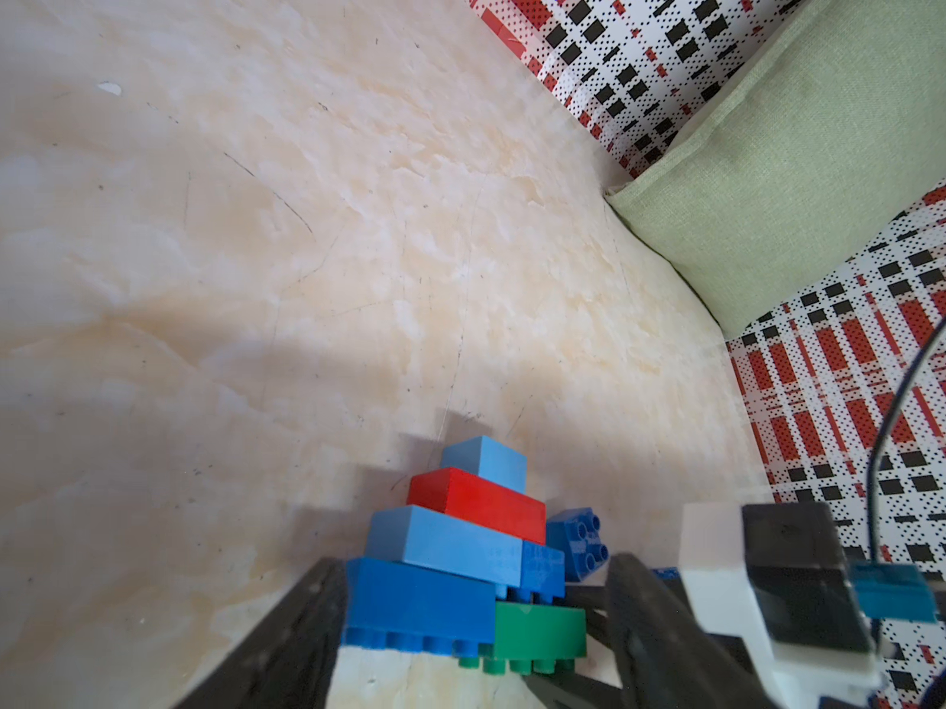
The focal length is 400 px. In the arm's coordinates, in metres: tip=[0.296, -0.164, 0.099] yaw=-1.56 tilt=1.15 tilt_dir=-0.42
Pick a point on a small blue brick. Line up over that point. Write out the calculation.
Small blue brick: pixel (573, 527)
Spot straight below the gripper: (358, 580)
Error right in the image: about 0.142 m
Error up in the image: about 0.027 m
Image right, in the arm's axes = (cos(yaw), sin(yaw)) = (cos(-1.56), sin(-1.56)) = (0.011, -1.000)
Image up, in the arm's axes = (-sin(yaw), cos(yaw)) = (1.000, 0.011)
Move = error right * image right + error up * image up = 0.142 * (0.011, -1.000) + 0.027 * (1.000, 0.011) = (0.029, -0.142) m
New position = tip + move = (0.296, -0.164) + (0.029, -0.142) = (0.325, -0.306) m
Length of the move = sqrt(0.029^2 + (-0.142)^2) = 0.145 m
Lined up already (within 0.02 m)? 0.145 >= 0.02, so no
